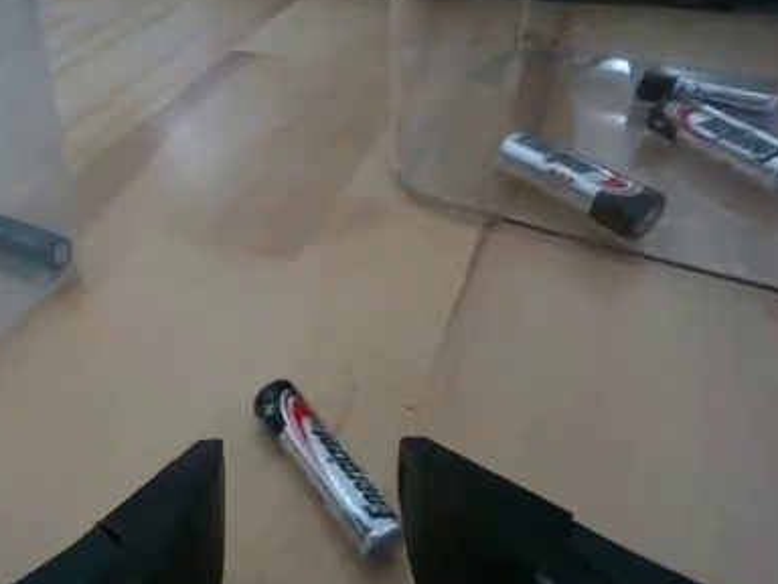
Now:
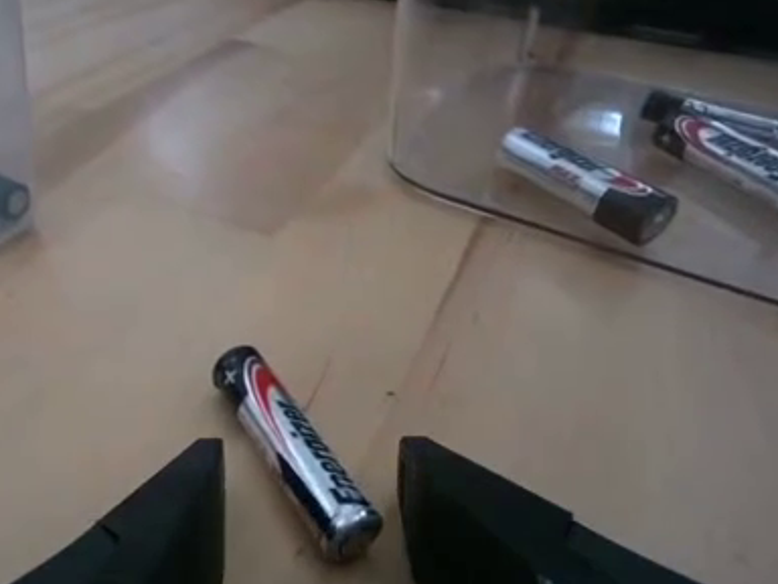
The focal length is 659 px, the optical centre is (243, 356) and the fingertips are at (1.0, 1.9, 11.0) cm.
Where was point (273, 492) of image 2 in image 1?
[314, 510]
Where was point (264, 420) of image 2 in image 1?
[302, 447]
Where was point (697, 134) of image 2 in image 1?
[688, 120]
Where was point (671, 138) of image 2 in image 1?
[664, 123]
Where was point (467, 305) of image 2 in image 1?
[476, 314]
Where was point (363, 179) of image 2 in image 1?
[372, 191]
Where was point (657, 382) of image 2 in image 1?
[651, 376]
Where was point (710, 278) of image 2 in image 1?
[703, 268]
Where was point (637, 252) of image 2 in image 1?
[633, 247]
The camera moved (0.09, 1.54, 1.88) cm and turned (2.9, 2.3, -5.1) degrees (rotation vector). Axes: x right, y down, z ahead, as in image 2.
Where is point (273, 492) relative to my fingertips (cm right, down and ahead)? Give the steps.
Match in image 1: (314, 510)
Lens distortion: small
Without the rotation = (314, 510) rotated by (-2.9, -2.3, 5.1) degrees = (273, 550)
Disparity in y = 550 - 492 = 58 px
Pixels from centre = 550 - 356 = 194 px
Depth = (focal length * move down - pixels from centre * move ahead) / disparity = (659 * 1.54 - 194 * 1.88) / 58 = (1014.86 - 364.72) / 58 = 650.14 / 58 = 11.2 cm
Right of the camera = (x - centre x) * depth / focal length = (273 - 243) * 11.2 / 659 = 0.5 cm
Down from the camera = (y - centre y) * depth / focal length = (492 - 356) * 11.2 / 659 = 2.3 cm
Offset = (right, down, depth) - fingertips = (0.5, 2.3, 11.2) - (1.0, 1.9, 11.0) = (-0.5, 0.4, 0.2) cm
Between the fingers? yes
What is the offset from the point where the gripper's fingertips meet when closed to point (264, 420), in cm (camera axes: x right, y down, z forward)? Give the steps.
Match in image 1: (302, 447)
Lens distortion: small
Without the rotation = (302, 447) rotated by (-2.9, -2.3, 5.1) degrees = (266, 485)
Disparity in y = 485 - 420 = 65 px
Pixels from centre = 485 - 356 = 129 px
Depth = (focal length * move down - pixels from centre * move ahead) / disparity = (659 * 1.54 - 129 * 1.88) / 65 = (1014.86 - 242.52) / 65 = 772.34 / 65 = 11.9 cm
Right of the camera = (x - centre x) * depth / focal length = (264 - 243) * 11.9 / 659 = 0.4 cm
Down from the camera = (y - centre y) * depth / focal length = (420 - 356) * 11.9 / 659 = 1.2 cm
Offset = (right, down, depth) - fingertips = (0.4, 1.2, 11.9) - (1.0, 1.9, 11.0) = (-0.6, -0.7, 0.9) cm
Between the fingers? maybe
